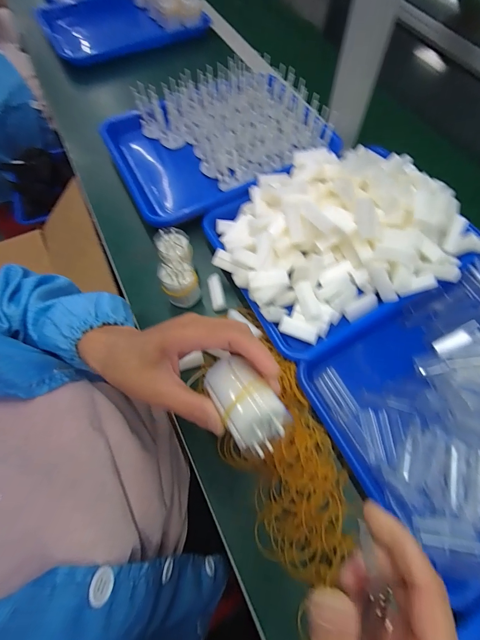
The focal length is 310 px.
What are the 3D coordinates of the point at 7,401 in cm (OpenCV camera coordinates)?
(-16.5, 5.6, 24.7)

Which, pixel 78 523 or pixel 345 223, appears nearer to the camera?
pixel 78 523

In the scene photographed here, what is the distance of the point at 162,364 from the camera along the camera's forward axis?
23.8 centimetres

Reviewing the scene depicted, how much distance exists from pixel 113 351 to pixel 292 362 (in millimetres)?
188

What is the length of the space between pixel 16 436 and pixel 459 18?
173.8 centimetres

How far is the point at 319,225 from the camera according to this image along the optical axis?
35.9 centimetres

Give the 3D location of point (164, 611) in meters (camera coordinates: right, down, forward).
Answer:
(-0.071, 0.282, 0.345)

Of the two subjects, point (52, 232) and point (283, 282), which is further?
point (52, 232)

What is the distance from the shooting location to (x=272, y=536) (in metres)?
0.31

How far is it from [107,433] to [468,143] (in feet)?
3.53

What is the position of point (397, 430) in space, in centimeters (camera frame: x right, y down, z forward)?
(16.7, 11.3, 32.9)

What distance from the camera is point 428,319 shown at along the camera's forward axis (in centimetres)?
37.0

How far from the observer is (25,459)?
0.770ft

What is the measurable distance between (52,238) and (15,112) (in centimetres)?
48.1

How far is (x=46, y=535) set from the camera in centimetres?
22.6

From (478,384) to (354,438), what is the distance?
0.14m

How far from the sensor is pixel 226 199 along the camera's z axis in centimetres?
43.7

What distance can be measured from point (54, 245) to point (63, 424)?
1.999ft

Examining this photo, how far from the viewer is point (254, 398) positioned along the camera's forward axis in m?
0.21

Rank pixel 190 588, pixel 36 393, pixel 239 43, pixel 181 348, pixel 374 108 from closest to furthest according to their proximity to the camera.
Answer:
pixel 181 348
pixel 36 393
pixel 190 588
pixel 239 43
pixel 374 108

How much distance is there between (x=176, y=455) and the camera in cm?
44.5

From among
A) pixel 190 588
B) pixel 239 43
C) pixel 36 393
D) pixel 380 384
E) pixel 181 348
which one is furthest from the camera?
pixel 239 43

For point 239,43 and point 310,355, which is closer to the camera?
point 310,355
